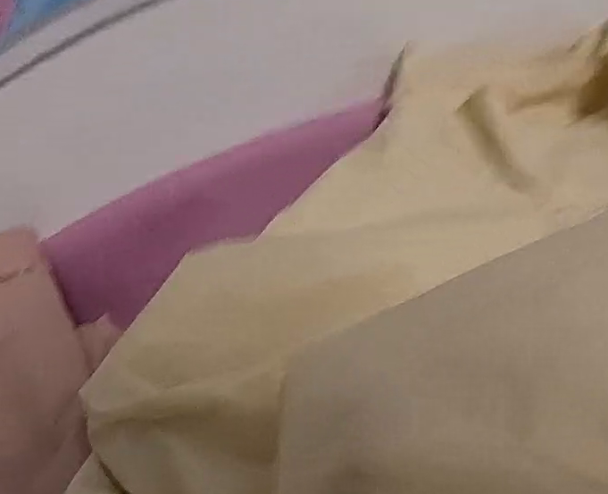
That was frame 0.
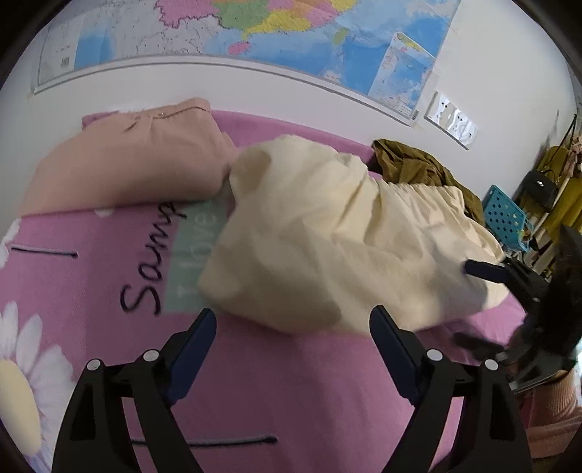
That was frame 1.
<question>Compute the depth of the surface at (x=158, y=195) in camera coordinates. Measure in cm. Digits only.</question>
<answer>19.2</answer>
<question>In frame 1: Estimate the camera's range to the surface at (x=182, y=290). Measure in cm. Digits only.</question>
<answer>15.1</answer>
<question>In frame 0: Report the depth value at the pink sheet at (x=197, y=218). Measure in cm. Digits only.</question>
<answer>29.0</answer>
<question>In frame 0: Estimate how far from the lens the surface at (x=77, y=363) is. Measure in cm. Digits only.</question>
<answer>20.4</answer>
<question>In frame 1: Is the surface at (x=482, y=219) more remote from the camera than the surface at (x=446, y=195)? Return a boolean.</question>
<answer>True</answer>
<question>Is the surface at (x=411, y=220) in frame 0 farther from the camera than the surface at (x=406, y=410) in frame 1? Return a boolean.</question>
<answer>True</answer>
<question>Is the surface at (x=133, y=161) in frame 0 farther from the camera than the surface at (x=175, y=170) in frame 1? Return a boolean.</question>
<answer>True</answer>
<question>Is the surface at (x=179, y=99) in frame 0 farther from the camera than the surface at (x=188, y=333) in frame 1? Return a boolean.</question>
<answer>True</answer>
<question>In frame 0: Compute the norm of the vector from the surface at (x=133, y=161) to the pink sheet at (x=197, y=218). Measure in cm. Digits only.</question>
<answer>5.0</answer>
